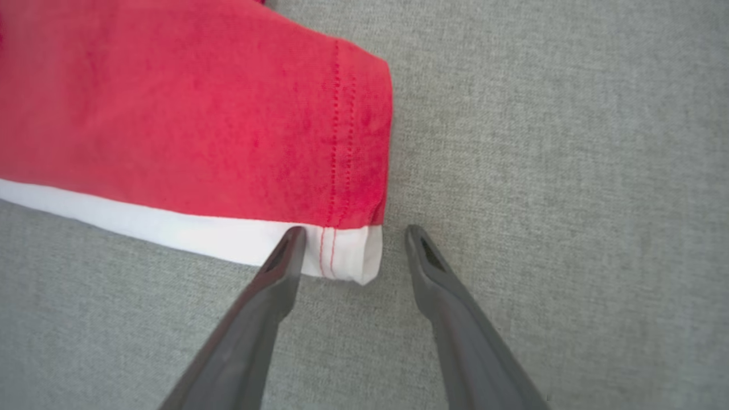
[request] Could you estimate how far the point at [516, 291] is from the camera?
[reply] It's roughly 4 inches from the lens.
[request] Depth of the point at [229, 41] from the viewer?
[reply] 4 inches or so.
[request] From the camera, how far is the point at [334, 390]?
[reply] The depth is 4 inches.
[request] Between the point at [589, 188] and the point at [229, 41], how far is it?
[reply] Straight line: 5 inches.
